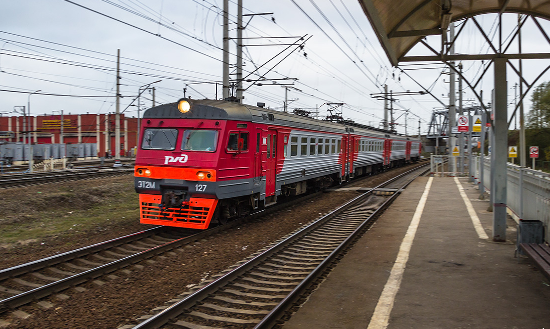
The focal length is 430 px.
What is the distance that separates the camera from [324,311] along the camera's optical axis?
522 centimetres

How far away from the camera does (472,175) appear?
22189 mm

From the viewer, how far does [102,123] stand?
5793 cm

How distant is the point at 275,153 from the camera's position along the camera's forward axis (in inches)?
488

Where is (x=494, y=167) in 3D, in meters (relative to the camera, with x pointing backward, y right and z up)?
(-8.93, 4.60, -0.06)

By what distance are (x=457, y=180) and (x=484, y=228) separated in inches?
565

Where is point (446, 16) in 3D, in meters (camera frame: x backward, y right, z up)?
(-7.11, 2.85, 2.47)

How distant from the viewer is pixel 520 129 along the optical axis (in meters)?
16.6

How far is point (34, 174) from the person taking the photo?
22.8 meters

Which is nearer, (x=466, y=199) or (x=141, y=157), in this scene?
(x=141, y=157)

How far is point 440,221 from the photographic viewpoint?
11054 millimetres

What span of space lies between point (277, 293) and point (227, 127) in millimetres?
4651

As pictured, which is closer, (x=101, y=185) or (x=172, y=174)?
(x=172, y=174)

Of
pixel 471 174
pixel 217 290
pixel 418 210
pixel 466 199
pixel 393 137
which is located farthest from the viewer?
pixel 393 137

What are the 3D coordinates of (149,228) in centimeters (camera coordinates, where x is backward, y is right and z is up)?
(-1027, -299, -154)

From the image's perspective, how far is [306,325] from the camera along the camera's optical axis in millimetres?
4827

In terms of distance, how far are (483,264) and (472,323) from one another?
104 inches

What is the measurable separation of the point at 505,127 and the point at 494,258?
112 inches

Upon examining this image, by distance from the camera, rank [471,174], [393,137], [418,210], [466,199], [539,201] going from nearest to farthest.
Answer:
[539,201] → [418,210] → [466,199] → [471,174] → [393,137]

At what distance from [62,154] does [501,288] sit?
44.9 metres

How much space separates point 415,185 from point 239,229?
13.1 metres

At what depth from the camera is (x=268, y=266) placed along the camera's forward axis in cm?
738

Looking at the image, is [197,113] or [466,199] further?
[466,199]
